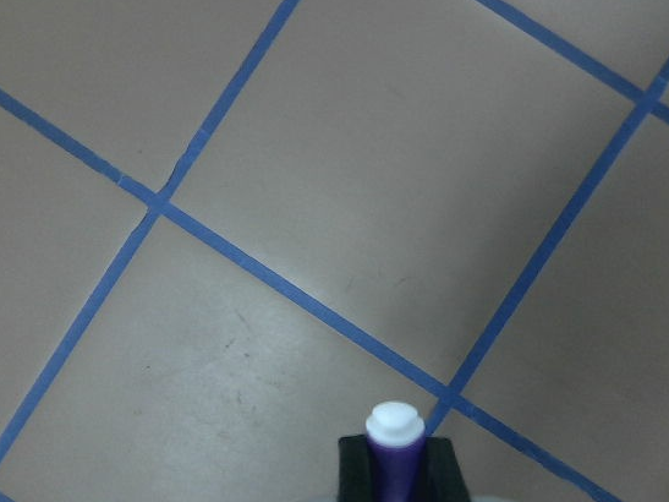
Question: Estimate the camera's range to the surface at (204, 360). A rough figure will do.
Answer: Around 39 cm

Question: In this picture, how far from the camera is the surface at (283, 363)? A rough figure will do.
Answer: Around 39 cm

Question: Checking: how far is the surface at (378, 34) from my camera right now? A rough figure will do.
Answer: Around 39 cm

